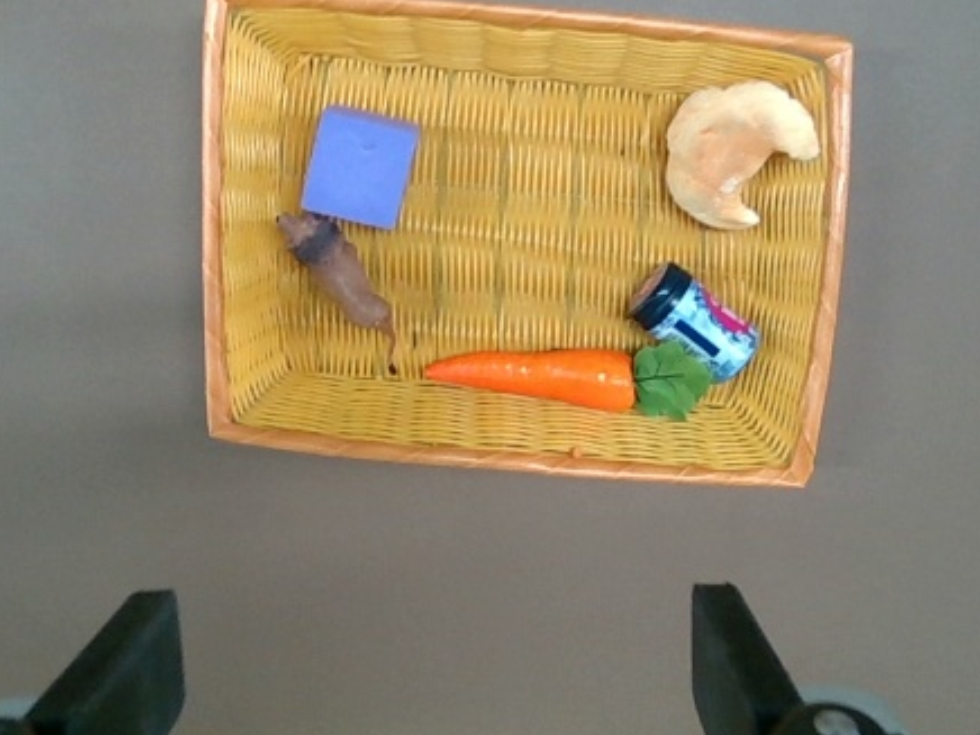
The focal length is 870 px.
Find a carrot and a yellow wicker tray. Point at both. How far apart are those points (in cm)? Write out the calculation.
Carrot: at (585, 378), depth ≈ 58.4 cm
Yellow wicker tray: at (540, 212), depth ≈ 59.5 cm
Offset across the image ≈ 11.6 cm
Depth offset = 59.5 - 58.4 = 1.1 cm
Straight-line distance = √(offset across the image² + depth offset²) = √(11.6² + 1.1²) = 11.7 cm
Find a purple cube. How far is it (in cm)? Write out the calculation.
Position in the image: (360, 167)
Edge pixels: (348, 218), (372, 115)
Size in pixels = √((372 - 348)² + (218 - 115)²) = 106 px
True size ≈ 6.4 cm
Distance = focal length · true size / size in pixels = 870 · 6.4 / 106 = 52.5 cm
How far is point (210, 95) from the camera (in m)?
0.516
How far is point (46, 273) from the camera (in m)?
0.605
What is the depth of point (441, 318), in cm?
60.4
